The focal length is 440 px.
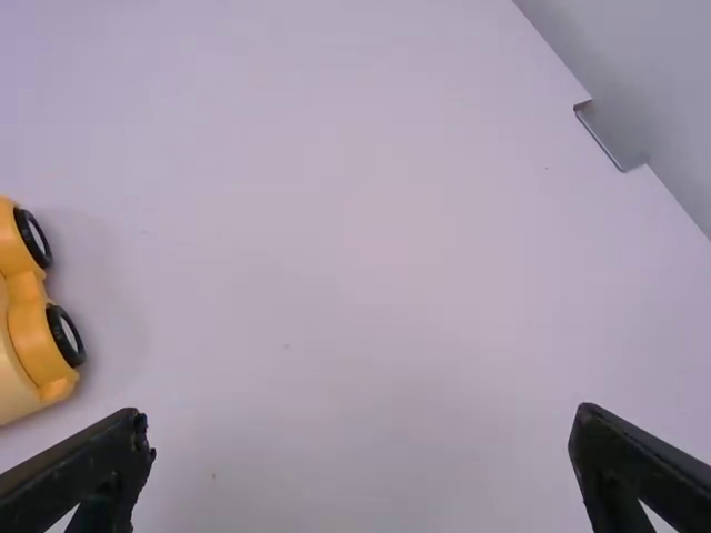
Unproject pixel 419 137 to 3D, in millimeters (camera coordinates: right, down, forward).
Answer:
(41, -87, 282)

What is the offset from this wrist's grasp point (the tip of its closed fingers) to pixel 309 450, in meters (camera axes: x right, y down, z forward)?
(-0.022, 0.045, 0.099)

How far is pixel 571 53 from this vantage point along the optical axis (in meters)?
0.371

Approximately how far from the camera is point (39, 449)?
0.170m

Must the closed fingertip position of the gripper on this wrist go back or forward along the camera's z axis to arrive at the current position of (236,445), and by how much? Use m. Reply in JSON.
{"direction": "forward", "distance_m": 0.093}

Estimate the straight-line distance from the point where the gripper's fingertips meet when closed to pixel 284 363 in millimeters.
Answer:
117

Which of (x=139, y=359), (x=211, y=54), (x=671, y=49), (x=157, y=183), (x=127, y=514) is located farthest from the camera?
(x=671, y=49)

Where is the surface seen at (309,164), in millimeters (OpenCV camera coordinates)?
(-28, -62, 254)

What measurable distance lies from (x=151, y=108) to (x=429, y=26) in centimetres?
21.4

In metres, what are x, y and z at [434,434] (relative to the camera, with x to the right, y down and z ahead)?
(0.038, 0.079, 0.210)

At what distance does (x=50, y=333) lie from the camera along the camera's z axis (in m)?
0.160

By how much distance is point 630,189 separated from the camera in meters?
0.314

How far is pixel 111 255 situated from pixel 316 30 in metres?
0.204

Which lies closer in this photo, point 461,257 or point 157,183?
point 157,183

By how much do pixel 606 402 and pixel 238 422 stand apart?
0.196 meters

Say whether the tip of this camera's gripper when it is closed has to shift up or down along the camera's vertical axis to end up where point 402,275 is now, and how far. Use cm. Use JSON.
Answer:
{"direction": "up", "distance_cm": 3.3}

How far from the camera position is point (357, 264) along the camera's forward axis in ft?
0.773

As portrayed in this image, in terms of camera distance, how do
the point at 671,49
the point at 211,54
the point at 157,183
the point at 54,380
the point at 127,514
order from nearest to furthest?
the point at 127,514 < the point at 54,380 < the point at 157,183 < the point at 211,54 < the point at 671,49

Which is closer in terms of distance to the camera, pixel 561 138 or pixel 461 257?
pixel 461 257

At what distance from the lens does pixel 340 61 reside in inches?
11.52

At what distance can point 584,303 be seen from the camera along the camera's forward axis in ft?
0.861

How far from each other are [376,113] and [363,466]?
20.9 cm

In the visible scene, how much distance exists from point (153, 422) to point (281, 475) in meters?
0.059

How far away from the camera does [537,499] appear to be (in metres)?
0.209

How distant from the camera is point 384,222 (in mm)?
250

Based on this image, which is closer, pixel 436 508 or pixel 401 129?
pixel 436 508

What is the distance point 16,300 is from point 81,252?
4.2cm
